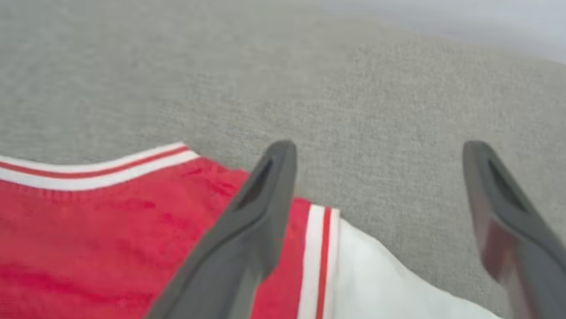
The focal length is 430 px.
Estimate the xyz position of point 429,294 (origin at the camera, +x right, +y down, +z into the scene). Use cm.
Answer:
(7.8, 7.3, 22.0)

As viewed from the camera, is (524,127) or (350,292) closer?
(350,292)

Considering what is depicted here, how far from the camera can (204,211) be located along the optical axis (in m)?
0.219

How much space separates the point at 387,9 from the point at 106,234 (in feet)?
1.270

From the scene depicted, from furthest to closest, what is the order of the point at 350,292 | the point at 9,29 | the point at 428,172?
1. the point at 9,29
2. the point at 428,172
3. the point at 350,292

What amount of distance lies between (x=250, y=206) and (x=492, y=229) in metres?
0.049

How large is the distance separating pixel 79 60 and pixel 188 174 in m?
0.109

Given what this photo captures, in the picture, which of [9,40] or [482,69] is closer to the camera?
[9,40]

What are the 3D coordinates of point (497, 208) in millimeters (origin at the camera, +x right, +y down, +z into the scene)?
(43, 10, 80)

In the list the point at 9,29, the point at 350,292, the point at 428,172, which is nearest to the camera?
the point at 350,292

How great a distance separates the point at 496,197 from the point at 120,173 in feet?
0.651

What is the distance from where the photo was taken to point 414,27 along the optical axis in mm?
486

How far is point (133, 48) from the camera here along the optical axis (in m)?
0.285

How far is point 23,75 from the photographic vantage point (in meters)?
0.269

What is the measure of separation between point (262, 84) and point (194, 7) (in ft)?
0.276

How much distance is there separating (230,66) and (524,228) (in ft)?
0.773

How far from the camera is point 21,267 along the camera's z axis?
20.6cm

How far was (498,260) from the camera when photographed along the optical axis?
0.260ft

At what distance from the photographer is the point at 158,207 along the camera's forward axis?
0.731ft

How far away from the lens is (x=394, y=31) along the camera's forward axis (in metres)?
0.327

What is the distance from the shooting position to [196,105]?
0.873 ft

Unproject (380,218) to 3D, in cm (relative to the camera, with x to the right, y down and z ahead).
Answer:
(5.5, 3.4, 23.9)

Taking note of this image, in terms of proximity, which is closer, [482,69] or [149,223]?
[149,223]
